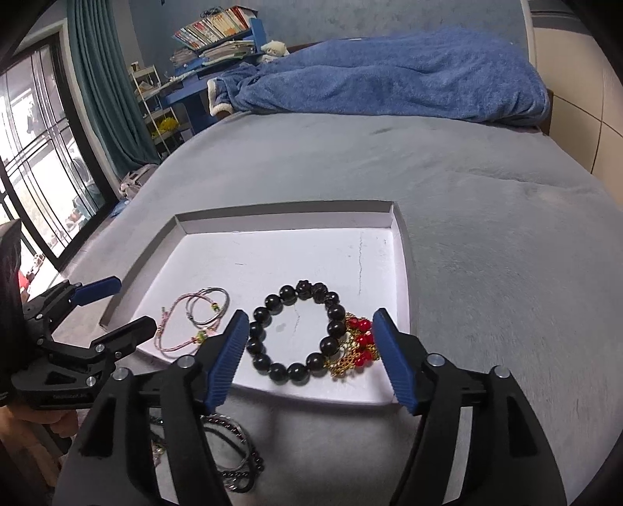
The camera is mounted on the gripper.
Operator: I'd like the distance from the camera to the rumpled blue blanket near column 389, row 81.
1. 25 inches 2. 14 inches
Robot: 1. 25 inches
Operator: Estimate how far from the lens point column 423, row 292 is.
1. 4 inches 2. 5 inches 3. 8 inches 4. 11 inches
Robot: 3. 8 inches
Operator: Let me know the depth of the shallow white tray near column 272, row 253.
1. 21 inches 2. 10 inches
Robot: 2. 10 inches
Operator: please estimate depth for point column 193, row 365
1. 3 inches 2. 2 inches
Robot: 1. 3 inches
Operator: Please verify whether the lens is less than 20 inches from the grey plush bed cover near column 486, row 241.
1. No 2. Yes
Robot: 2. Yes
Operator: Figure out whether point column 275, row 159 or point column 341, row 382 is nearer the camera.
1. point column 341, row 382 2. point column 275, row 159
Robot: 1. point column 341, row 382
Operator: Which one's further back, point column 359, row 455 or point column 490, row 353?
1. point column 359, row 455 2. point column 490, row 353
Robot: 2. point column 490, row 353
